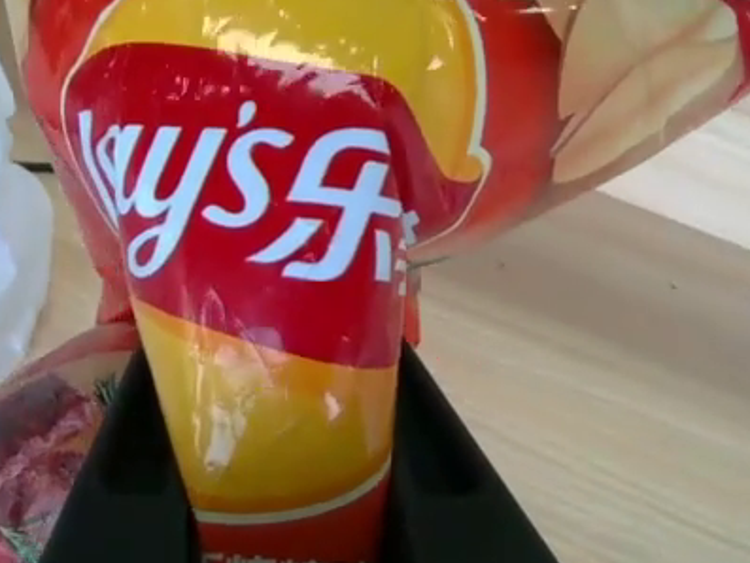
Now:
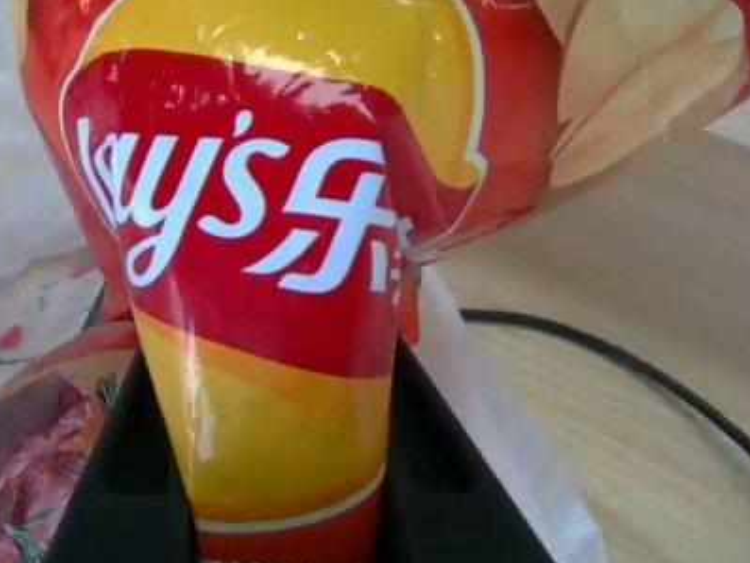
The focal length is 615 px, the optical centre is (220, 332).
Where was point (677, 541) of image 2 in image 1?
hidden
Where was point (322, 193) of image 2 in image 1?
moved
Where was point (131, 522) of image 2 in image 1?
on the gripper
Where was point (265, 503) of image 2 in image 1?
moved
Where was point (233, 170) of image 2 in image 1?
moved
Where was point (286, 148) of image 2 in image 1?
moved
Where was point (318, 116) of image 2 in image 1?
moved
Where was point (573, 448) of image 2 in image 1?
hidden
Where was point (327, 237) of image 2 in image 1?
moved
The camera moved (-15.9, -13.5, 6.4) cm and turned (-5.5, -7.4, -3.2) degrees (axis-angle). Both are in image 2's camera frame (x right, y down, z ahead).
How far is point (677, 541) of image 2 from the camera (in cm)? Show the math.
Same point in image 1: hidden, so can't triangulate
Depth by eye: about 25.8 cm
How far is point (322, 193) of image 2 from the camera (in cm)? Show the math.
Same point in image 1: it moved, so can't triangulate
Depth by eye: about 6.4 cm
